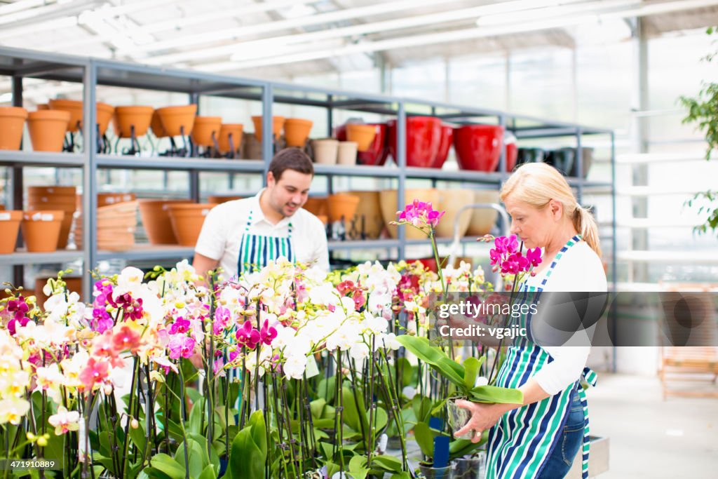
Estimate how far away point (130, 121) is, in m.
3.60
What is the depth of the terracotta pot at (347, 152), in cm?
439.8
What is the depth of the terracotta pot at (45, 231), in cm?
323.0
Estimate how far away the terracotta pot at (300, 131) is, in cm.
414.5
